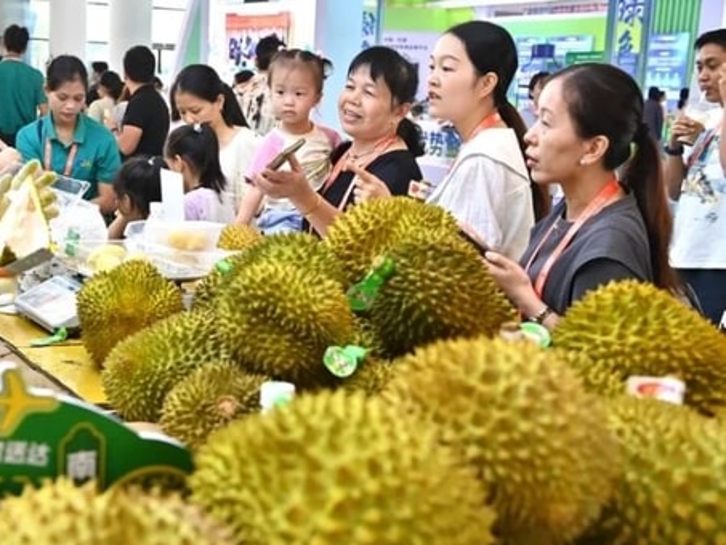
**Range to the spot at pixel column 356, row 464?**
Estimated at 1.58 meters.

**I want to know how far the woman holding smartphone at column 366, row 146 is from the camera.**
I'd estimate 3.74 meters.

**Quick check: how far is the spot at pixel column 356, row 464 from the woman holding smartphone at column 366, row 146?**
roughly 2.23 meters

